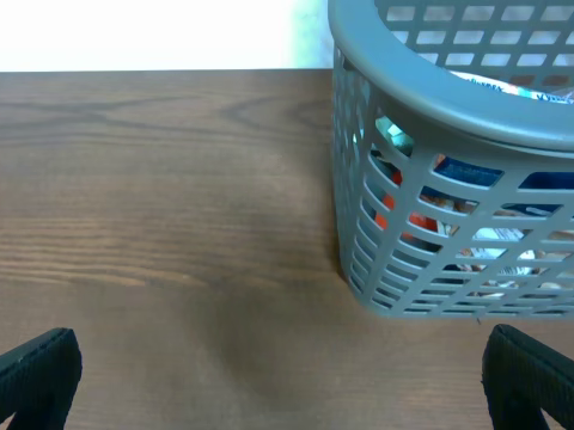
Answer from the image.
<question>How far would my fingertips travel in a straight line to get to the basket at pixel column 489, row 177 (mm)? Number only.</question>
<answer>130</answer>
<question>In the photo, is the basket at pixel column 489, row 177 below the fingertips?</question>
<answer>no</answer>
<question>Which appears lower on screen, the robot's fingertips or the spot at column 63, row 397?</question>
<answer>the spot at column 63, row 397</answer>
